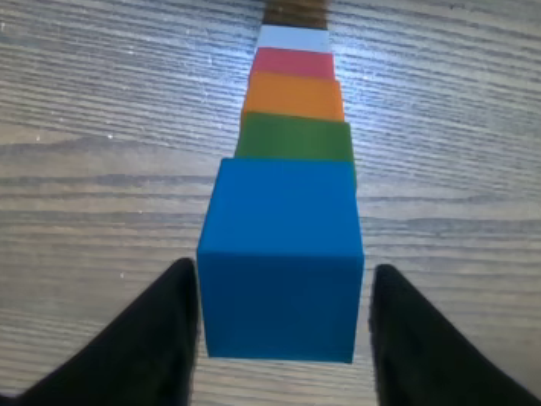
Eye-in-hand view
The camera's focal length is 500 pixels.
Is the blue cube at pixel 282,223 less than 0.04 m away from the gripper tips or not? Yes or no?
yes
